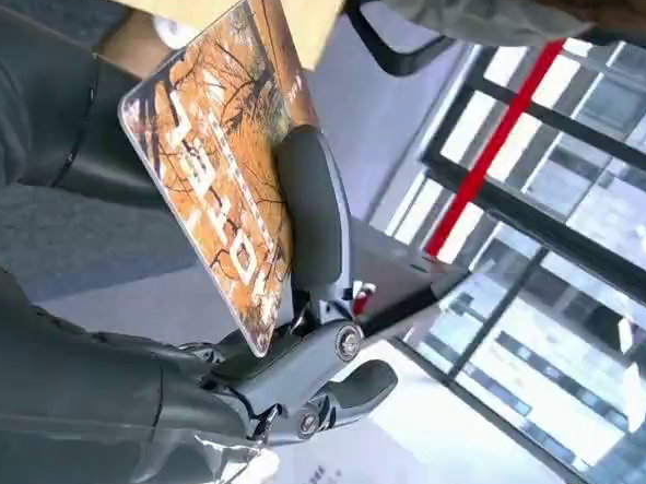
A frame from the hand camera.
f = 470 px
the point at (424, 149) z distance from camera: 2.78 meters
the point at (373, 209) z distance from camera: 2.98 meters
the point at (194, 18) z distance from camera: 0.45 meters
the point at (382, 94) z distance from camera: 2.27 meters
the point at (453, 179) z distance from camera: 2.71 meters
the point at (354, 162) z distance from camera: 2.47 meters
